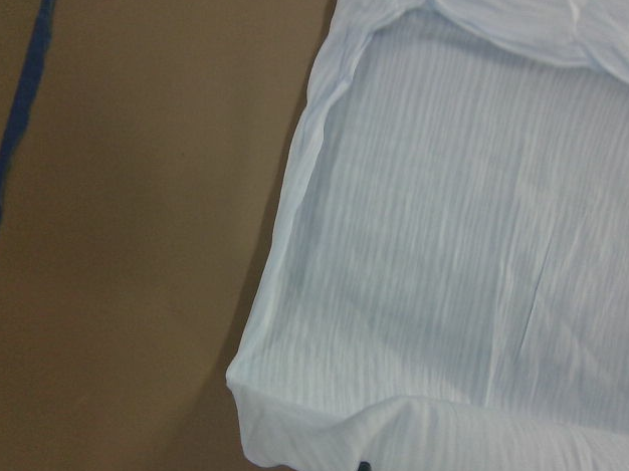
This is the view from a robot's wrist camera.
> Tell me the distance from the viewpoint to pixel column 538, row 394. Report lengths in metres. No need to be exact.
0.27 metres
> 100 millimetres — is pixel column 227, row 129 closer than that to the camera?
No
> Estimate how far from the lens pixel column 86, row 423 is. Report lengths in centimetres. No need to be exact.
24 centimetres
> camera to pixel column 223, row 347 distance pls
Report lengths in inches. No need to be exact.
10 inches
